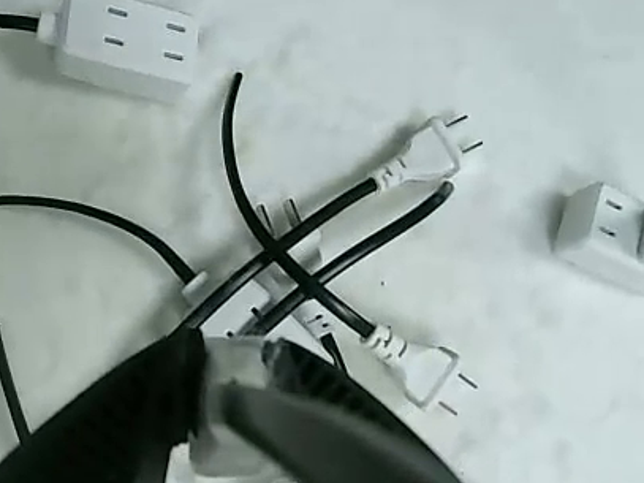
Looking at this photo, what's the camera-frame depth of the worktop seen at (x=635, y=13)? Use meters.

0.342 m

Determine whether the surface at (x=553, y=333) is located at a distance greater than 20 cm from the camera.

yes

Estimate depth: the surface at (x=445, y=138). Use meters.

0.285 m

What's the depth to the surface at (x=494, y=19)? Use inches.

12.6 in

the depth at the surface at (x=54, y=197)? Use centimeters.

24.9 cm

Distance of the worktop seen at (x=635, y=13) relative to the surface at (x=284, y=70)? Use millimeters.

170 mm

